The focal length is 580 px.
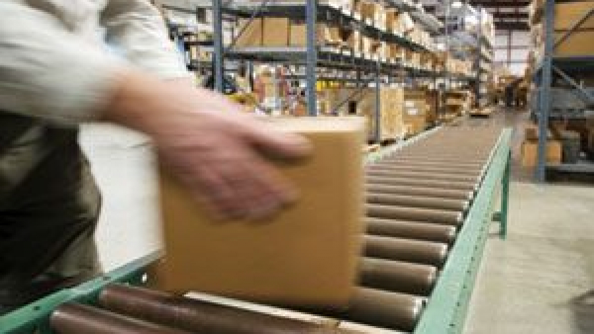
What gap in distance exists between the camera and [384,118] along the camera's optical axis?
785 centimetres

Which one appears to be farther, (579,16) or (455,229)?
(579,16)

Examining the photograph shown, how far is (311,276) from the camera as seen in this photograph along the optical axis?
102 centimetres

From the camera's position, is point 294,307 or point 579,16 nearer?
point 294,307

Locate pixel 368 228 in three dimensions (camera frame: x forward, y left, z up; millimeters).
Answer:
(1663, -206, -176)

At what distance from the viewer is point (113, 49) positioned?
1.35 metres

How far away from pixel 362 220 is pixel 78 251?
1058mm

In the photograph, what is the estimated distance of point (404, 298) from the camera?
3.79 ft

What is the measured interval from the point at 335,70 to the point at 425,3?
5746 mm

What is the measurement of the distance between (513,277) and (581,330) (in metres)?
0.75

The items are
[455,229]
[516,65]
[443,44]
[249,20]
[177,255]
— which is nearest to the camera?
[177,255]

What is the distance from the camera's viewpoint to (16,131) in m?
1.45

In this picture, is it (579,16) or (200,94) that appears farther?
(579,16)

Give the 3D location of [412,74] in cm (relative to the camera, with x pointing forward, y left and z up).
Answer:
(1245, -250, 200)

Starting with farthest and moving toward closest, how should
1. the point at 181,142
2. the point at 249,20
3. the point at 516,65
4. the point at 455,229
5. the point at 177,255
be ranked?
the point at 516,65
the point at 249,20
the point at 455,229
the point at 177,255
the point at 181,142

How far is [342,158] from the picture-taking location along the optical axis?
97cm

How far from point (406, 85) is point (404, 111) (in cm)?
257

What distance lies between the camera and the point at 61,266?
1728 mm

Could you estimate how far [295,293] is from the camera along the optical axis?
1.05 m

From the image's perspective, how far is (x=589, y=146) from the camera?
24.4ft

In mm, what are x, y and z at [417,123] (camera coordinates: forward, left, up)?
(10008, -2090, 761)

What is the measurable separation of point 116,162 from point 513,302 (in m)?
2.97

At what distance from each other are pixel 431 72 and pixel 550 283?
1037 cm
